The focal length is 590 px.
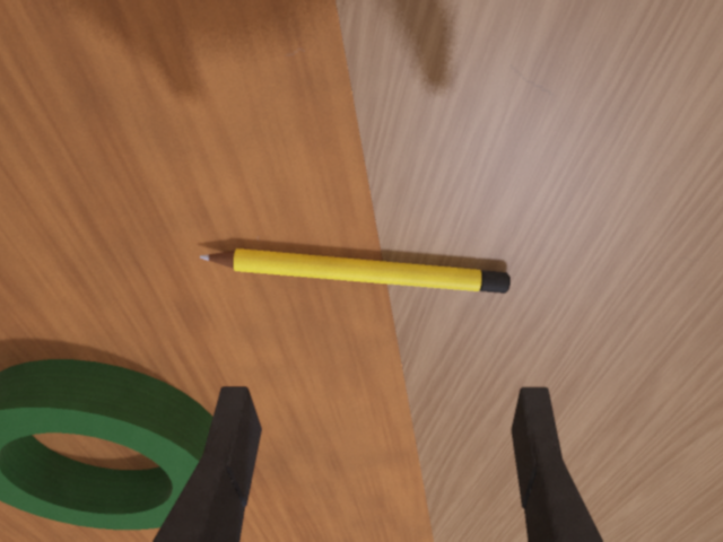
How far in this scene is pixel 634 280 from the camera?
0.694ft

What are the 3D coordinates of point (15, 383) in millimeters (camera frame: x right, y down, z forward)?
(-142, 46, 251)

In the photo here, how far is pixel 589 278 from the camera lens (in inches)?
8.34

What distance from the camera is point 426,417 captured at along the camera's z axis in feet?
0.91

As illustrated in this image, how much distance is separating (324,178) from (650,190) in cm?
10.4

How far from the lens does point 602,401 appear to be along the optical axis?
10.38 inches

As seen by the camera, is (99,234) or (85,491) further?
(85,491)

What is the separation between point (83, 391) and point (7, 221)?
0.254 feet

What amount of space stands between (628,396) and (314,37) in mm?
206

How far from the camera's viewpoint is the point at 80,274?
22.2 cm

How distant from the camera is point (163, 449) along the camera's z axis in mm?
259

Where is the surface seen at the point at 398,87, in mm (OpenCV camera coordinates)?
(10, -51, 165)

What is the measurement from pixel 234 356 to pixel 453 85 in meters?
0.15

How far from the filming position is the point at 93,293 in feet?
0.75

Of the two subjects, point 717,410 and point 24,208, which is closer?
point 24,208

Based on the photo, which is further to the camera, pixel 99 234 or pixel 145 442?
pixel 145 442

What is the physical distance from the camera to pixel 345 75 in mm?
163
